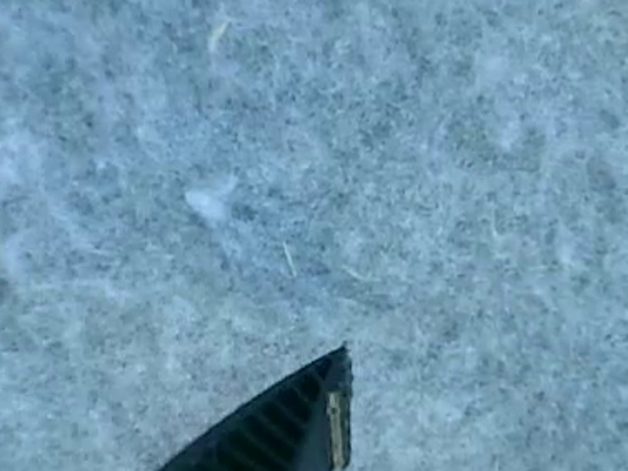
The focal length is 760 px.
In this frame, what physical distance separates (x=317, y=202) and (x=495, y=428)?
0.059 meters

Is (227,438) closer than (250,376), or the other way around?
(227,438)

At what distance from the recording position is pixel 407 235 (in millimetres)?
141

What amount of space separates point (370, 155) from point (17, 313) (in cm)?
6.9

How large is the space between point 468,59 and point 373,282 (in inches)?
1.75

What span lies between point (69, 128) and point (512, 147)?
79mm

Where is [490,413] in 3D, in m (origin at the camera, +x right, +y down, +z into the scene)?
(0.035, 0.036, 0.149)

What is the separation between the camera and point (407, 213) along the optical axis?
5.52 inches

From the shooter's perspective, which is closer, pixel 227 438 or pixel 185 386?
pixel 227 438

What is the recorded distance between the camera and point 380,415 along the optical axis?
146mm

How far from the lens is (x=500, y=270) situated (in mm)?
144

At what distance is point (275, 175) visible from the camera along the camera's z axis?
0.450 feet

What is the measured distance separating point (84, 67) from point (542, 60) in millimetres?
81

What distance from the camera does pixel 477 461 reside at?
151mm

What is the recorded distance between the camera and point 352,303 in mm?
143

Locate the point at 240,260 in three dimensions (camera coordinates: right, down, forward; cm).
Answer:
(-1.3, 0.5, 14.0)

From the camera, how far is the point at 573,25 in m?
0.136

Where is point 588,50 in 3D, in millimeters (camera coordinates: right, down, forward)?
(50, -34, 137)

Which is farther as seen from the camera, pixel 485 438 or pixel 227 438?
pixel 485 438

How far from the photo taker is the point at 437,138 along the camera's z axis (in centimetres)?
13.8

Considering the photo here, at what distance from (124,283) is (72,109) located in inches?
1.25
